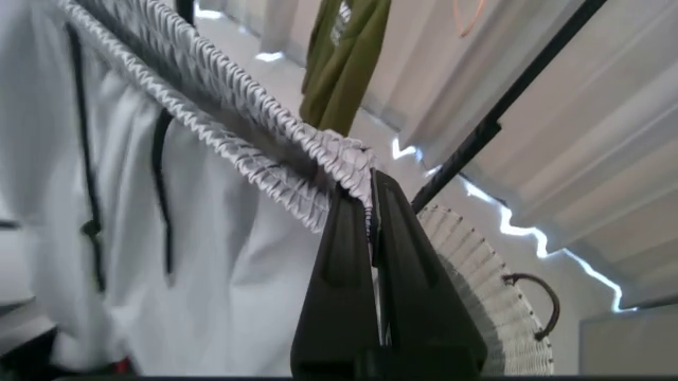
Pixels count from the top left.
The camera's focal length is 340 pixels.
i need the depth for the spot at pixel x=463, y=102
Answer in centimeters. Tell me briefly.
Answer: The spot at pixel x=463, y=102 sits 134 cm from the camera.
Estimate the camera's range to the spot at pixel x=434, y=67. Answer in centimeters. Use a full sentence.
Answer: The spot at pixel x=434, y=67 appears at a camera distance of 137 cm.
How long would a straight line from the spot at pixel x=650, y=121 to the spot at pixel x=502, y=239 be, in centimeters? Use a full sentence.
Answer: In the real scene, the spot at pixel x=650, y=121 and the spot at pixel x=502, y=239 are separated by 66 cm, point to point.
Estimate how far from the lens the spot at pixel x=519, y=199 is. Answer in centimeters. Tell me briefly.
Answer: The depth of the spot at pixel x=519, y=199 is 151 cm.
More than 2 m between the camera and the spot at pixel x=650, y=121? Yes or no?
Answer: No
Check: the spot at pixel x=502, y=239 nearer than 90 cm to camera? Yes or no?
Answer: No
